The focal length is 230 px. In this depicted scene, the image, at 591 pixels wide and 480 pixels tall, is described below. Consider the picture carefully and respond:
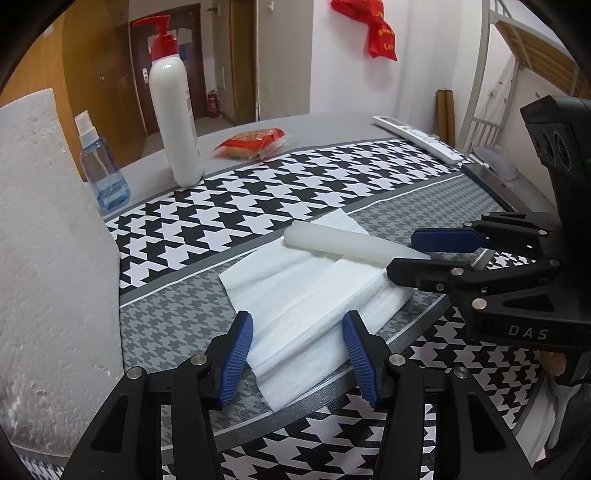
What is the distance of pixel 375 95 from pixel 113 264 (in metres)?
1.658

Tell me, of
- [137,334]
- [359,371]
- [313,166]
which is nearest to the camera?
[359,371]

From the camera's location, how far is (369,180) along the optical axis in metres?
0.231

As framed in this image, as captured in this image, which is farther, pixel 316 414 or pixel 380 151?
pixel 380 151

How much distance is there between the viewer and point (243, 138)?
252mm

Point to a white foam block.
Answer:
[51,266]

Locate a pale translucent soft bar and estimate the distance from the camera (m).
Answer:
[351, 245], 0.152 m

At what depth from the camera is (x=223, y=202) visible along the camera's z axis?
0.660 feet

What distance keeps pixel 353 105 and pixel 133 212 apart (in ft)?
4.766

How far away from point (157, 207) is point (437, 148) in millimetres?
399

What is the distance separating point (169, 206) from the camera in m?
0.200

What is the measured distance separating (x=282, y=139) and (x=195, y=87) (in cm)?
355.7

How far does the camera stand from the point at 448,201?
216 mm

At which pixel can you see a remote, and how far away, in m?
[417,139], 0.305 m

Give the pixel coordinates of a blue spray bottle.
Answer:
(102, 170)

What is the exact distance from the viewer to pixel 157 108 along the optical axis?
0.147m

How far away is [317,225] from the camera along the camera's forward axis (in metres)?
0.166

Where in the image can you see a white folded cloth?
(303, 294)

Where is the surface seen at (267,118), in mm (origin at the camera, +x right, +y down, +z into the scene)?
(-249, -1142, 1625)

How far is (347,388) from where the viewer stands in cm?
10.4

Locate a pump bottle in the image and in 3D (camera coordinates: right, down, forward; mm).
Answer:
(173,114), at (-114, -131, 156)

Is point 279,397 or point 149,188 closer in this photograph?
point 279,397

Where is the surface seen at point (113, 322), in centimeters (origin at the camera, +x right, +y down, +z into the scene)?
(-12.1, 4.4, 10.9)
